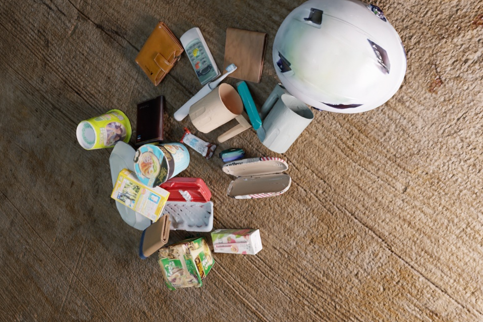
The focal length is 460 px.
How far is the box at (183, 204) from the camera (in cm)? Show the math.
Edge pixels: (186, 177), (186, 231)
True size ≈ 14.3 cm
Size in the image = 231 - 177 = 54 px
Depth = focal length * true size / size in the image = 460 * 14.3 / 54 = 121.8 cm
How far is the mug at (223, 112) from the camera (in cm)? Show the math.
Edge pixels: (193, 125), (241, 99)
True size ≈ 13.0 cm
Size in the image = sqrt((241 - 193)^2 + (125 - 99)^2) = 55 px
Depth = focal length * true size / size in the image = 460 * 13.0 / 55 = 108.7 cm
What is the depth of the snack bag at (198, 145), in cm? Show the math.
Edge pixels: (182, 135), (213, 153)
True size ≈ 9.1 cm
Size in the image = sqrt((213 - 182)^2 + (153 - 135)^2) = 36 px
Depth = focal length * true size / size in the image = 460 * 9.1 / 36 = 116.3 cm
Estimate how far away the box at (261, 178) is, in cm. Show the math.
Edge pixels: (227, 187), (291, 179)
True size ≈ 14.9 cm
Size in the image = sqrt((291 - 227)^2 + (187 - 179)^2) = 64 px
Depth = focal length * true size / size in the image = 460 * 14.9 / 64 = 107.1 cm
